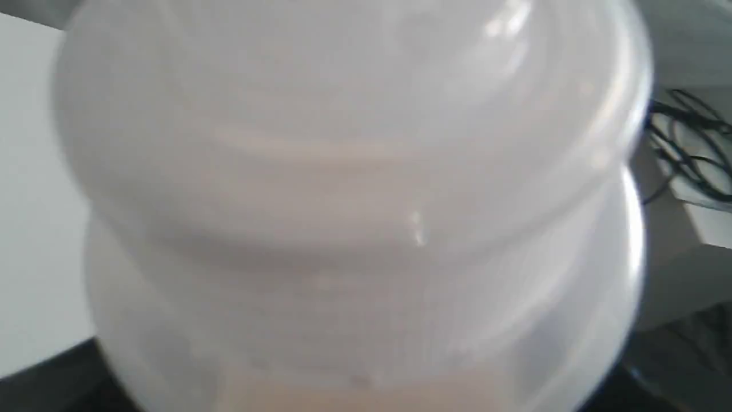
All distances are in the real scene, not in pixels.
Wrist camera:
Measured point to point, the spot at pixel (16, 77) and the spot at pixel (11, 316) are 21 cm apart.
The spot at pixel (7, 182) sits 38 cm from the camera.
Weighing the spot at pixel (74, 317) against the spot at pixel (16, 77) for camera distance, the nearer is the spot at pixel (74, 317).
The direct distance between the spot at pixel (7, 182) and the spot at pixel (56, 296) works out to 10 cm.
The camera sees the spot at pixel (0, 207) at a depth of 37 cm.
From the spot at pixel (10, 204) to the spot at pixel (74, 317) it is 10 cm.
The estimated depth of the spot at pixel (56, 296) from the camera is 35 cm.
